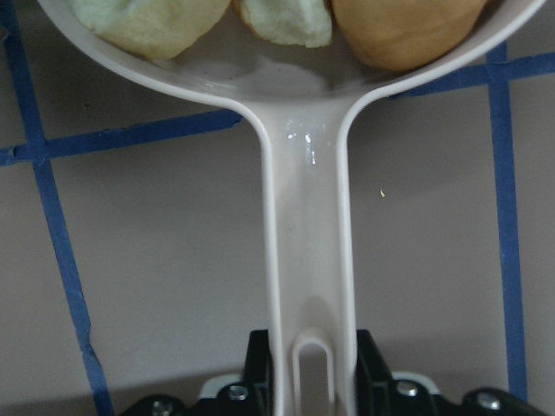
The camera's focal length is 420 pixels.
more distant: the point at 82,21 or the point at 422,373: point at 422,373
distance between the point at 82,21 and the point at 322,51 (inches): 3.7
the point at 367,113 camera range (inches): 8.3
line length the point at 367,113 to the point at 422,373 (inches): 5.8
